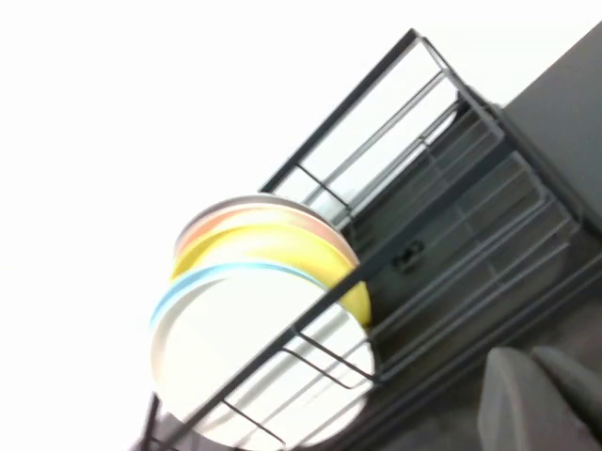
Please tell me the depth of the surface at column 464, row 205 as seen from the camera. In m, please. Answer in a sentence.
The surface at column 464, row 205 is at a depth of 0.545 meters.
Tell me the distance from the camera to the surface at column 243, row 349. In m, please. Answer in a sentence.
The surface at column 243, row 349 has a depth from the camera of 0.491 meters.
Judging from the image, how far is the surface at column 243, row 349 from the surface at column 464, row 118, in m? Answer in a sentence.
Measured in 3D, the distance from the surface at column 243, row 349 to the surface at column 464, row 118 is 0.360 meters.
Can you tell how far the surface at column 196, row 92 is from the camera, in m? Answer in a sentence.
As far as I can tell, the surface at column 196, row 92 is 0.641 meters from the camera.
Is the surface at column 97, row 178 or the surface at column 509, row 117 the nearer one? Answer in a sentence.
Comparing how far the surface at column 97, row 178 and the surface at column 509, row 117 are from the camera, the nearer is the surface at column 509, row 117.
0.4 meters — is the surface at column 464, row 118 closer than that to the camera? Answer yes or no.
no
